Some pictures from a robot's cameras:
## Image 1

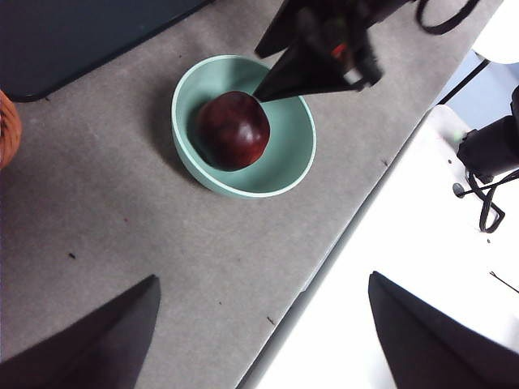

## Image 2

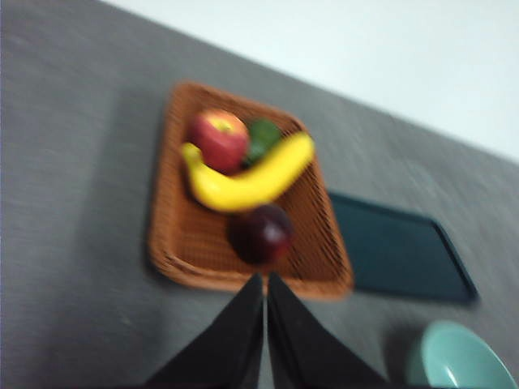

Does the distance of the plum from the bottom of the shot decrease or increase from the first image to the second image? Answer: decrease
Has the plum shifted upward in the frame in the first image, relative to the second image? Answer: yes
